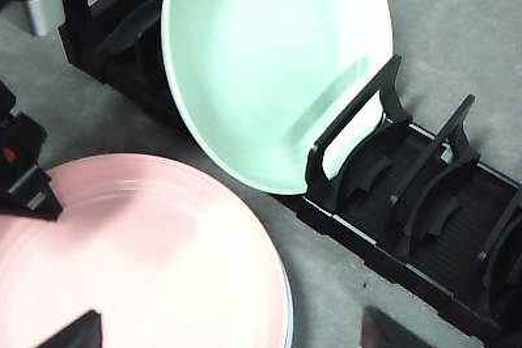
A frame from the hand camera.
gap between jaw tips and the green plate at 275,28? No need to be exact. 323 mm
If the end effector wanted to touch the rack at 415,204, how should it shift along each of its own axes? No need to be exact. right: 126 mm, then down: 84 mm, then forward: 263 mm
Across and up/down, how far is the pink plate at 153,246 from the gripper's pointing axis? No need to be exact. left: 52 mm, then down: 112 mm
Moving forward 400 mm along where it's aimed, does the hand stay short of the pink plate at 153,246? nope
